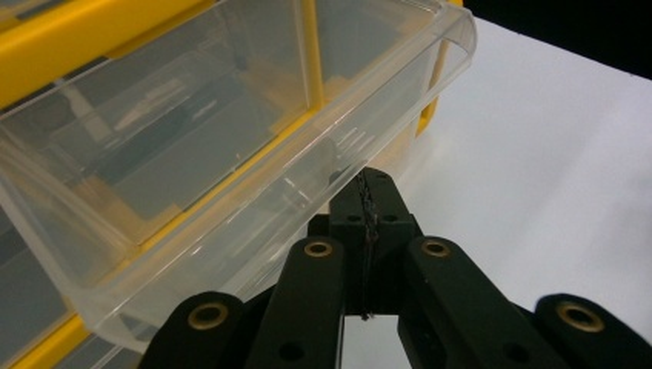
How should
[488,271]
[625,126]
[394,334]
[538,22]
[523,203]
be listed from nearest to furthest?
[394,334], [488,271], [523,203], [625,126], [538,22]

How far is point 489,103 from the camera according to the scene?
1.134 feet

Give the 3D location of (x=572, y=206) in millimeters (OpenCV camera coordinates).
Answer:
(207, 18, 278)

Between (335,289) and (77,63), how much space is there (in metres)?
0.087

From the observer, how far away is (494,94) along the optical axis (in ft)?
1.156

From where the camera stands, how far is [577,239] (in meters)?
0.262

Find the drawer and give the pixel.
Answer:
(232, 154)

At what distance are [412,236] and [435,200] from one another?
21.7cm

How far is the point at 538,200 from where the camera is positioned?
282mm

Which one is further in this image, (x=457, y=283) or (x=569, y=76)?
(x=569, y=76)

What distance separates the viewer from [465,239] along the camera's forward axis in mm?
267

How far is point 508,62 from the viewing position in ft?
1.243

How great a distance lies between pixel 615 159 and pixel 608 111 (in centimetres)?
6.2

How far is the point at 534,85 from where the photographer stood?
0.356 meters

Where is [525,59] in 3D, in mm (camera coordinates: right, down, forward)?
(228, -144, 380)

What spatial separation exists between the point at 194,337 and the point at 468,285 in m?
0.049

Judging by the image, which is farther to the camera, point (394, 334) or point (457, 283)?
point (394, 334)

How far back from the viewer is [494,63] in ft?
1.244
